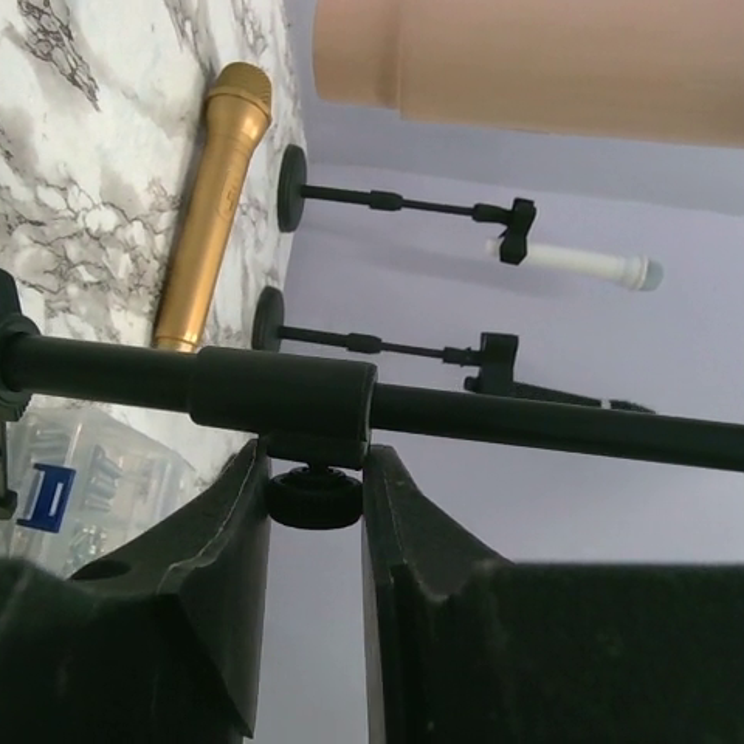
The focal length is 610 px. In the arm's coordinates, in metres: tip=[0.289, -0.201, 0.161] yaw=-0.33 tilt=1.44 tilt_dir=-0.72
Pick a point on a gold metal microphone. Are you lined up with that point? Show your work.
Gold metal microphone: pixel (241, 96)
Where the gripper would land, going straight down: (4, 411)
Error right in the picture ≈ 0.284 m
Error up in the picture ≈ -0.202 m, ignoring height (the point only appears above the landing spot because of the viewpoint)
Picture right, in the arm's axes = (cos(yaw), sin(yaw)) = (cos(-0.33), sin(-0.33)) = (0.946, -0.324)
Picture up, in the arm's axes = (-sin(yaw), cos(yaw)) = (0.324, 0.946)
Move = error right × picture right + error up × picture up = 0.284 × (0.946, -0.324) + (-0.202) × (0.324, 0.946) = (0.203, -0.283) m
Goal = tip + move = (0.289, -0.201) + (0.203, -0.283) = (0.492, -0.484) m
Length of the move = √(0.203² + (-0.283)²) = 0.348 m
Lined up (within 0.02 m)? 0.348 ≥ 0.02, so no
